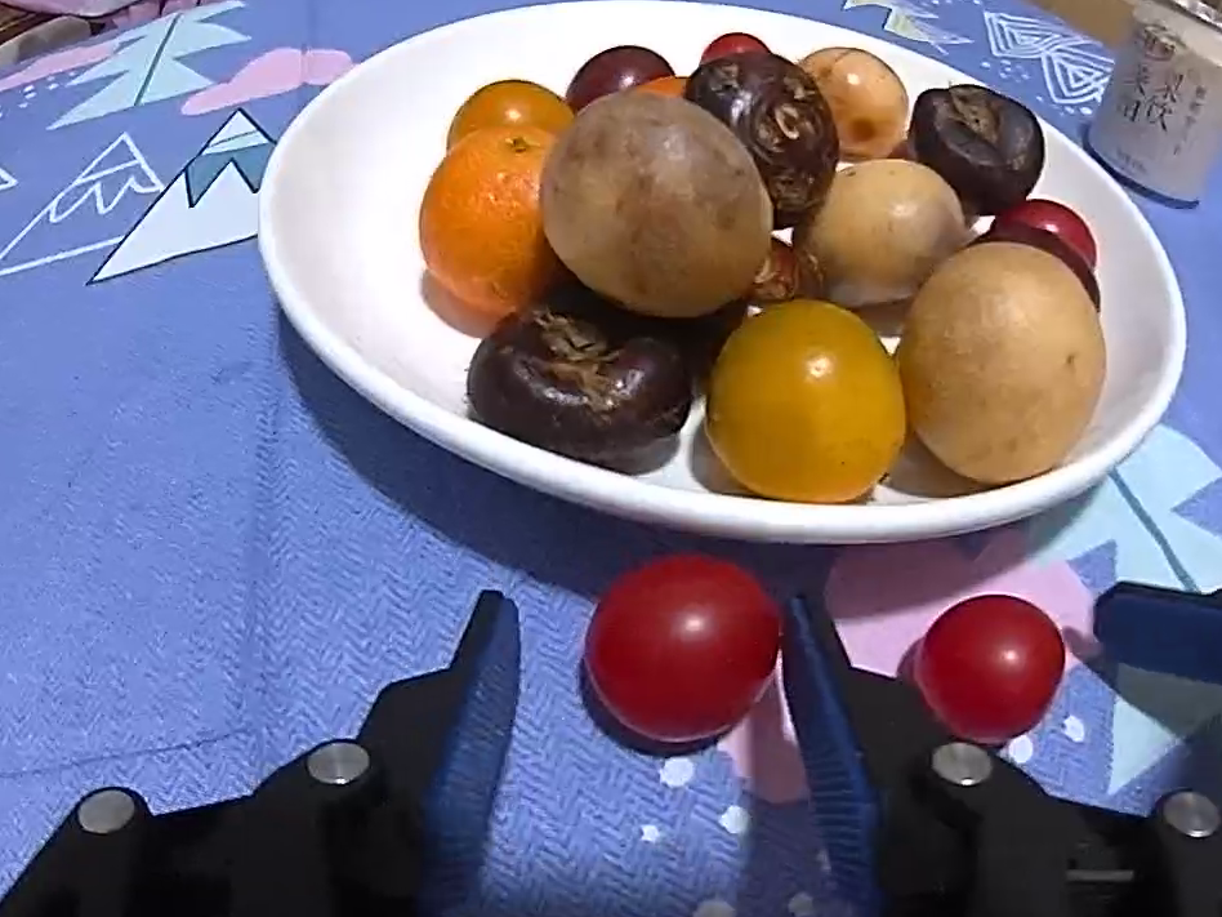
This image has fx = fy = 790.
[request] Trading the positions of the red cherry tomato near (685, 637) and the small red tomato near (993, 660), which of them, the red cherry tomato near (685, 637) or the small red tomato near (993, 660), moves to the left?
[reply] The small red tomato
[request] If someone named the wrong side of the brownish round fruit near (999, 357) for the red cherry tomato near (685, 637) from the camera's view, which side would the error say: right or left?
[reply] Right
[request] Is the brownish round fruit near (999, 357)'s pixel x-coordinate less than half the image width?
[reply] No
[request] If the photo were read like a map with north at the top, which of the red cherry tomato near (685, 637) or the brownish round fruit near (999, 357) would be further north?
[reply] The brownish round fruit
